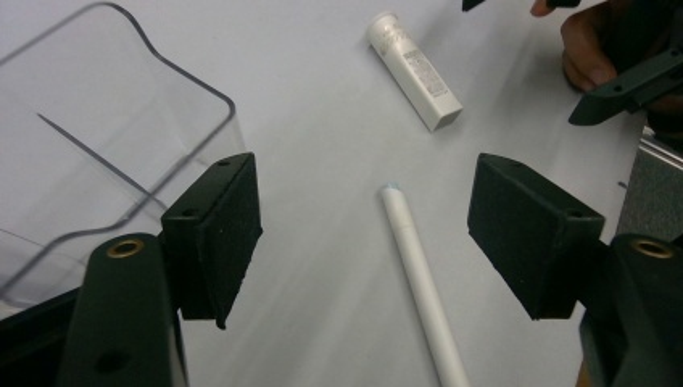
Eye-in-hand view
farther from viewpoint the point at (x=600, y=31) vs the point at (x=540, y=208): point at (x=600, y=31)
Euclidean the point at (x=194, y=208)–the point at (x=600, y=31) (mm): 277
sensor-to-point at (x=155, y=321) distance (mm): 53
